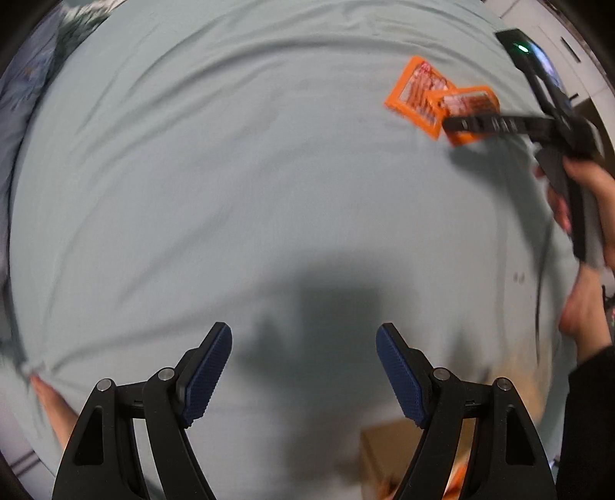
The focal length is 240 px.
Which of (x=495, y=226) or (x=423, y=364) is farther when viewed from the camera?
(x=495, y=226)

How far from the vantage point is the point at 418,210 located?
171 mm

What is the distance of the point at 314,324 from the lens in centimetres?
16.3

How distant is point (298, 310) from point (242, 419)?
0.104 m

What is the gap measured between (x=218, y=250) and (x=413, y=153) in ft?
0.582

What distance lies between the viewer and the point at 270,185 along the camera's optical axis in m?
0.166

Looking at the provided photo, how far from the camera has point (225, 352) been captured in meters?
0.100

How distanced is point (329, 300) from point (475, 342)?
151 mm

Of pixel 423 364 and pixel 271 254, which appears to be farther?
pixel 271 254

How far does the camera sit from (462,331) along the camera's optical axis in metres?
0.170

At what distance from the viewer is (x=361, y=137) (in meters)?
0.171

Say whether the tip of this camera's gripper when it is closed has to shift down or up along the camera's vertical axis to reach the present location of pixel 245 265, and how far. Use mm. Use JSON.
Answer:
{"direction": "up", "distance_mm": 32}

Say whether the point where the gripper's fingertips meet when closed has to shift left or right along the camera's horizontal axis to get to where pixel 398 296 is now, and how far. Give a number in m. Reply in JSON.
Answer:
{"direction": "right", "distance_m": 0.070}

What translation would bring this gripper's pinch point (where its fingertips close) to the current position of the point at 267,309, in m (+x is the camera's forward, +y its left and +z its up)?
(0.032, 0.026, 0.001)

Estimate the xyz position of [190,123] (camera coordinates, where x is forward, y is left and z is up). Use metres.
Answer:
(0.165, 0.100, 0.121)

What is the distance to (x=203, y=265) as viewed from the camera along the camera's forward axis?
6.35 inches

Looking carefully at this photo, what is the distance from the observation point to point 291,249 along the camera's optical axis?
0.541 ft

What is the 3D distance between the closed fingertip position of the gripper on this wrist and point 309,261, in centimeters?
4.9

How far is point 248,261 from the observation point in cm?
16.3

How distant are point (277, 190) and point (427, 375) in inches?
5.84

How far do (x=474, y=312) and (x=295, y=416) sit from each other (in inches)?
7.04

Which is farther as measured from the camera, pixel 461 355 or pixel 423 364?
pixel 461 355

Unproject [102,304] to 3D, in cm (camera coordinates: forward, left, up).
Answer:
(15.4, 18.4, -3.9)

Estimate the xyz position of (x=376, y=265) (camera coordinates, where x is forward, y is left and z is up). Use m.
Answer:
(0.167, -0.052, -0.003)

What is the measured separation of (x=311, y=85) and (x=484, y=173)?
19.0cm
